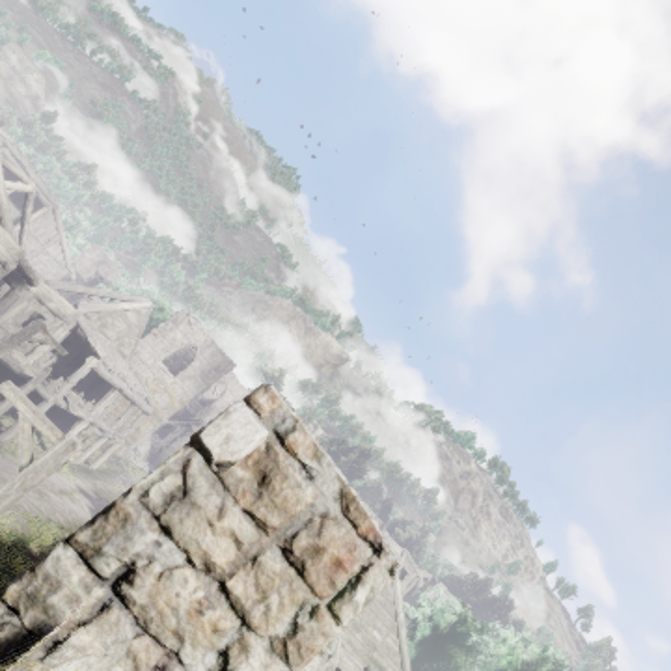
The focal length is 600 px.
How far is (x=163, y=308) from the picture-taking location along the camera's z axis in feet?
195

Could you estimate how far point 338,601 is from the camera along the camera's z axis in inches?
124

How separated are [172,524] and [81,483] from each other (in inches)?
1303

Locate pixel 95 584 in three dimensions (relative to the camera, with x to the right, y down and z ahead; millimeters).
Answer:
(-1133, 1233, 3021)

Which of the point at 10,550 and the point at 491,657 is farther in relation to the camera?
the point at 491,657

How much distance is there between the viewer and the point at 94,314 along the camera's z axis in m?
32.3

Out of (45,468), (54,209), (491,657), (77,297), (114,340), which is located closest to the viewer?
(45,468)

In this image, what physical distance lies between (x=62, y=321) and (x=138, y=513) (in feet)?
97.4

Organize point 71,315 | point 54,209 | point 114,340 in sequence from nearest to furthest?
1. point 71,315
2. point 114,340
3. point 54,209

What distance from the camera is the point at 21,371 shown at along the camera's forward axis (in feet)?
92.7

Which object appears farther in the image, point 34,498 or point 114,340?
point 114,340

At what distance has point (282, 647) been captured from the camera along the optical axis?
3.06 m

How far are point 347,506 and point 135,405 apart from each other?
36664 millimetres

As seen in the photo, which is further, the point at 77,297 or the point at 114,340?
the point at 77,297

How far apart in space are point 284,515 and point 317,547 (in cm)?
25

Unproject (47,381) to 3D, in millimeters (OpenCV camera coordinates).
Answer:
(-13193, 2494, 30934)

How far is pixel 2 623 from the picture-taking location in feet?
9.66

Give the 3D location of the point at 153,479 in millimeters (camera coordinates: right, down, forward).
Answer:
(-888, 758, 3160)

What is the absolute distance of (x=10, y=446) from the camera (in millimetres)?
28068

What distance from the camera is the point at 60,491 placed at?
92.9 ft

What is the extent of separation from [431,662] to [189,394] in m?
29.0

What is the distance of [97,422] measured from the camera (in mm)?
33566

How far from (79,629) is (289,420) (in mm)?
1393
